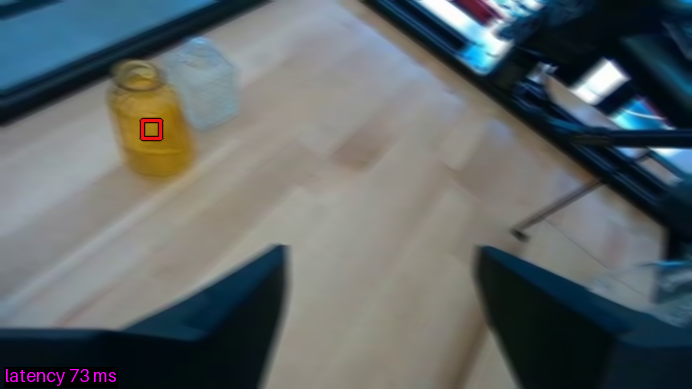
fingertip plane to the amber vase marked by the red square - 0.21 m.
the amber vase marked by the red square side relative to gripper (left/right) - Left.
